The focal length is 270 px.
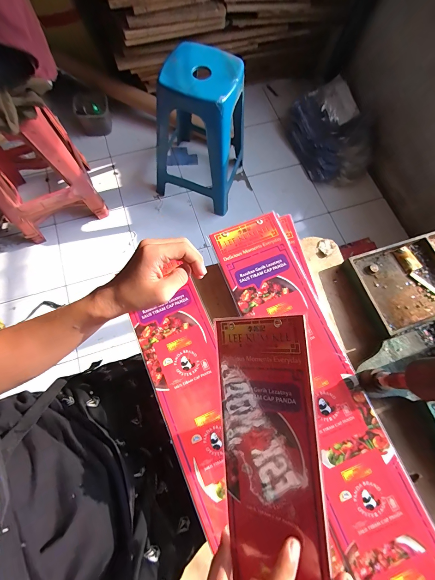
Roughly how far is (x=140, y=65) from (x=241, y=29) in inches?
20.20

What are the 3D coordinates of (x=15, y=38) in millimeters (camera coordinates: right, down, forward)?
(-484, -604, 638)

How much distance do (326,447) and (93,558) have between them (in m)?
0.316

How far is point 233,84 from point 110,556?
119.8cm

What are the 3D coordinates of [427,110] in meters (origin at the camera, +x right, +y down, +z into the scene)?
(0.887, -0.757, 1.123)

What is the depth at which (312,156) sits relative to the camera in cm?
134.8

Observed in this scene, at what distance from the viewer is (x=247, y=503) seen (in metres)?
0.282

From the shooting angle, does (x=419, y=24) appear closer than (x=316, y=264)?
No

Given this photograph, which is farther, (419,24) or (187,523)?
(419,24)

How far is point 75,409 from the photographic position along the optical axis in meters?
0.418

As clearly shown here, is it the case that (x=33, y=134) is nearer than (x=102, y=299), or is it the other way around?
(x=102, y=299)

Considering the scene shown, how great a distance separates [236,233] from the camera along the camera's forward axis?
414mm

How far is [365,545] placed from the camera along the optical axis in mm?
308

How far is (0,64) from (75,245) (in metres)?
0.716

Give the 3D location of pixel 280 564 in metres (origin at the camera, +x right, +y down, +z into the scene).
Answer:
(0.055, 0.242, 0.235)

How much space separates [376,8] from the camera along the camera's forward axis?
123.1 centimetres

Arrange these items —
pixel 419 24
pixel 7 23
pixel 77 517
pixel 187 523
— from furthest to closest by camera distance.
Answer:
pixel 419 24, pixel 7 23, pixel 187 523, pixel 77 517

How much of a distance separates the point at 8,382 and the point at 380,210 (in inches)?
61.59

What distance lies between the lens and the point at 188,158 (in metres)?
1.509

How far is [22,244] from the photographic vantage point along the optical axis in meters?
1.248

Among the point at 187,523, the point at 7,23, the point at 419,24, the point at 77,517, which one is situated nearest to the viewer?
the point at 77,517

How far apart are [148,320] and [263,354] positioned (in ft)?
0.657

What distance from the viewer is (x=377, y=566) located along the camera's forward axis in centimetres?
30.1
